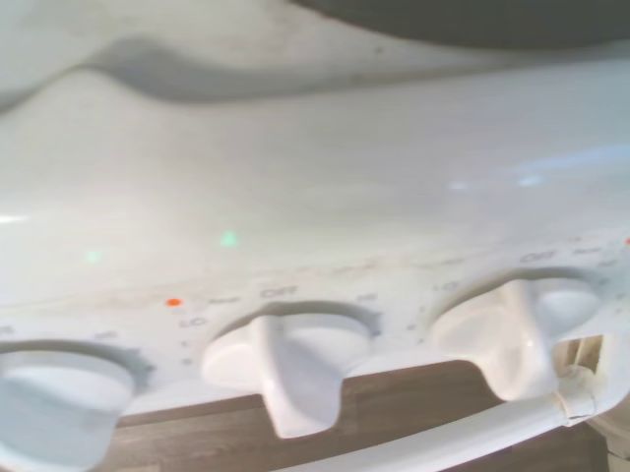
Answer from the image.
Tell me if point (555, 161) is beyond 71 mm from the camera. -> Yes
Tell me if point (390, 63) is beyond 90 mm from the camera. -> Yes
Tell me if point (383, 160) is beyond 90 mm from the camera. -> Yes
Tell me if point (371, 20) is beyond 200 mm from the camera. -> No
